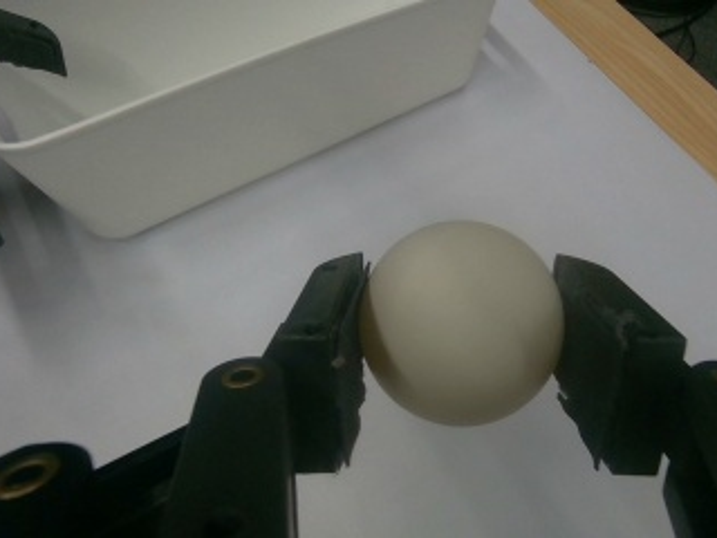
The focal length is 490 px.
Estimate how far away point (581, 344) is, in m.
0.085
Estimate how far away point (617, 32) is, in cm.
42.1
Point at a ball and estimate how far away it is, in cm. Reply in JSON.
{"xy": [462, 326], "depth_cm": 8.4}
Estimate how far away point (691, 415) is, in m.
0.067
